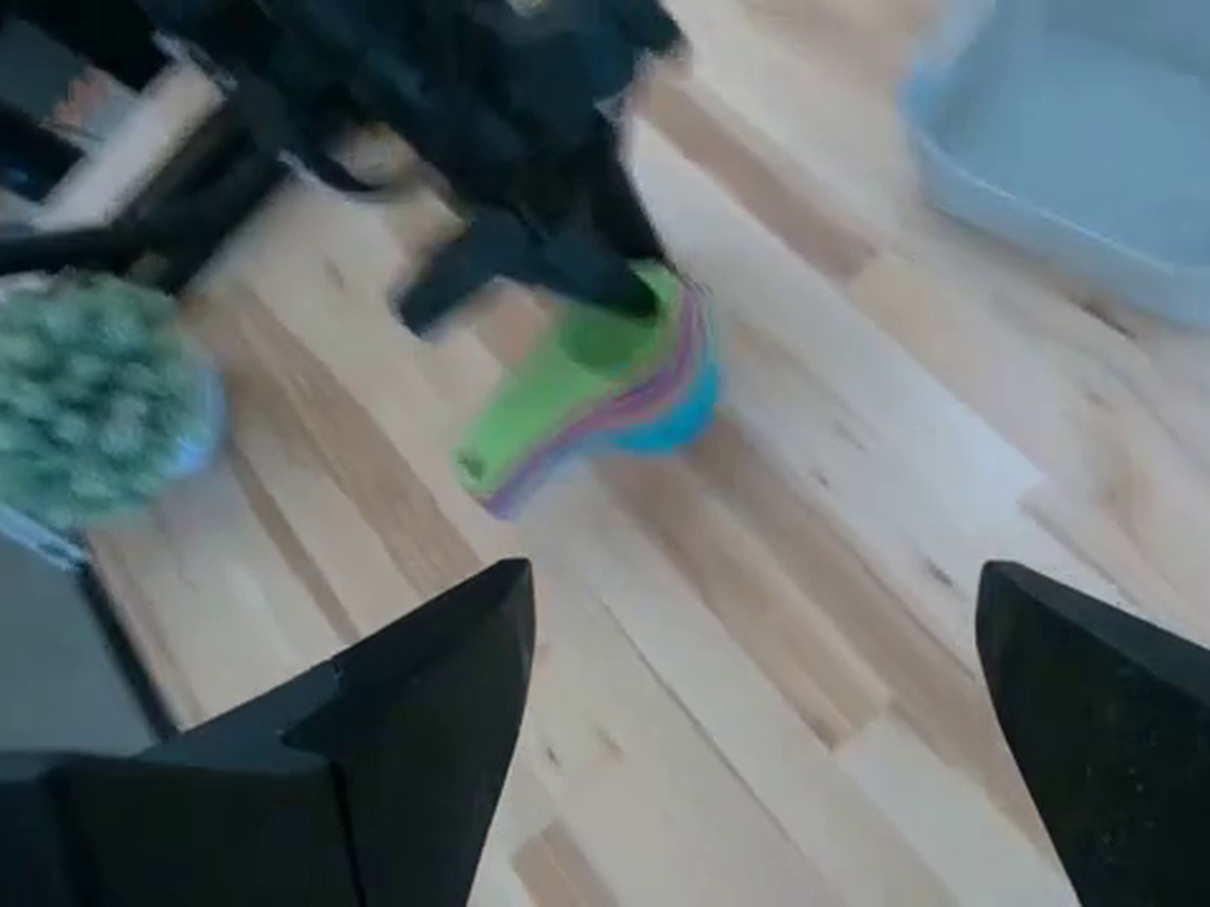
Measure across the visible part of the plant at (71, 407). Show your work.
Physical span ≈ 14.1 cm
Opposite edges: (35, 287), (104, 514)
Span in the image = √((104 - 35)² + (514 - 287)²) = 237 px
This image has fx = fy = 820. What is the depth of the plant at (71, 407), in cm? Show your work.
Depth = focal length × physical span / span in the image = 820 × 14.1 / 237 = 48.8 cm
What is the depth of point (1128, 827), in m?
0.076
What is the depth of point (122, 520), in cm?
59.2
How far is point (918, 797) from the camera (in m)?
0.398
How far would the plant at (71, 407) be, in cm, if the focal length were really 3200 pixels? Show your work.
Depth = focal length × physical span / span in the image = 3200 × 14.1 / 237 = 190.4 cm
